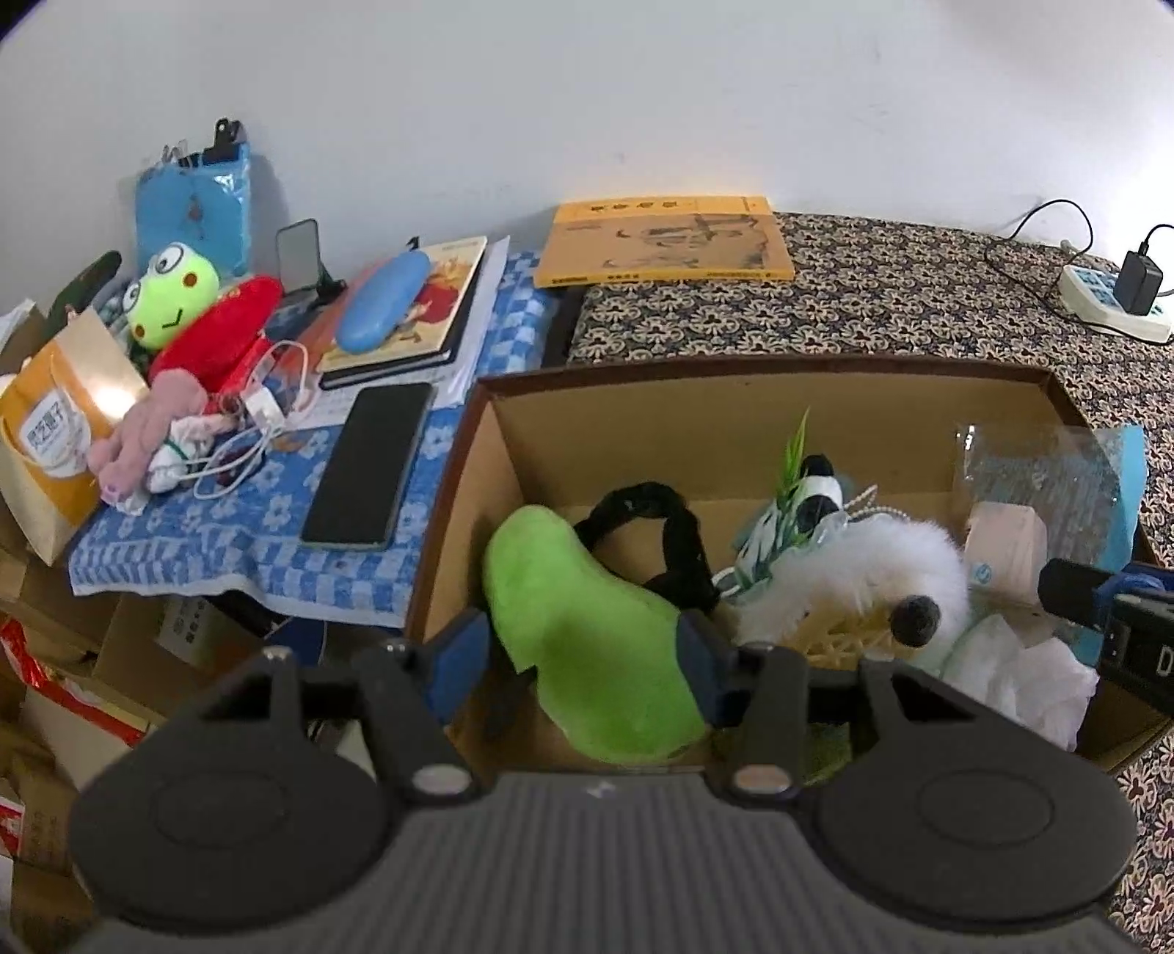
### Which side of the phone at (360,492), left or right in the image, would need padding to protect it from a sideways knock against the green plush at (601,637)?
right

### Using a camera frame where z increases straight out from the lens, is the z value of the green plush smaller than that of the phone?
yes

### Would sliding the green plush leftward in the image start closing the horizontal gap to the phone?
yes

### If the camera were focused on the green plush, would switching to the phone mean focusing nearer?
no

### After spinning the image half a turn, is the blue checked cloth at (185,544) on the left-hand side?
no

